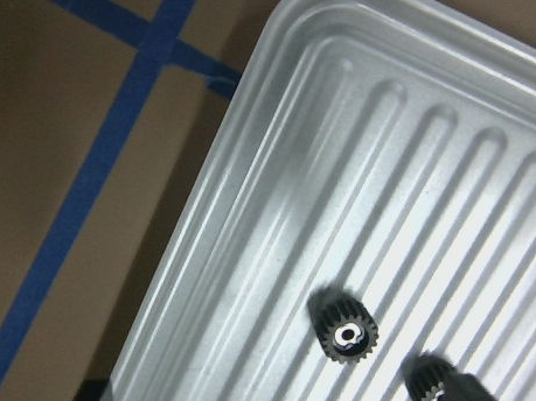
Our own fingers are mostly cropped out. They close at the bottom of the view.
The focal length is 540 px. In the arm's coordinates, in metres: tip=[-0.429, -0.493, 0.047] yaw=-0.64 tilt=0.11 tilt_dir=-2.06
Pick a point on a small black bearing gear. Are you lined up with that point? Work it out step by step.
Small black bearing gear: pixel (345, 326)
Going straight down, the gripper lands at: (264, 321)
Offset right in the image ≈ 0.029 m
Offset up in the image ≈ 0.001 m
Image right, in the arm's axes = (cos(yaw), sin(yaw)) = (cos(-0.64), sin(-0.64)) = (0.802, -0.597)
Image up, in the arm's axes = (-sin(yaw), cos(yaw)) = (0.597, 0.802)
Move = offset right × image right + offset up × image up = 0.029 × (0.802, -0.597) + 0.001 × (0.597, 0.802) = (0.024, -0.017) m
Target = tip + move = (-0.429, -0.493) + (0.024, -0.017) = (-0.405, -0.510) m
Distance to move = √(0.024² + (-0.017)²) = 0.029 m
Lined up (within 0.02 m)? 0.029 ≥ 0.02, so no
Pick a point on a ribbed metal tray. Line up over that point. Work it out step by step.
Ribbed metal tray: pixel (408, 159)
Going straight down, the gripper lands at: (264, 321)
Offset right in the image ≈ 0.051 m
Offset up in the image ≈ 0.062 m
Image right, in the arm's axes = (cos(yaw), sin(yaw)) = (cos(-0.64), sin(-0.64)) = (0.802, -0.597)
Image up, in the arm's axes = (-sin(yaw), cos(yaw)) = (0.597, 0.802)
Move = offset right × image right + offset up × image up = 0.051 × (0.802, -0.597) + 0.062 × (0.597, 0.802) = (0.078, 0.019) m
Target = tip + move = (-0.429, -0.493) + (0.078, 0.019) = (-0.351, -0.474) m
Distance to move = √(0.078² + 0.019²) = 0.080 m
Lined up already (within 0.02 m)? 0.080 ≥ 0.02, so no
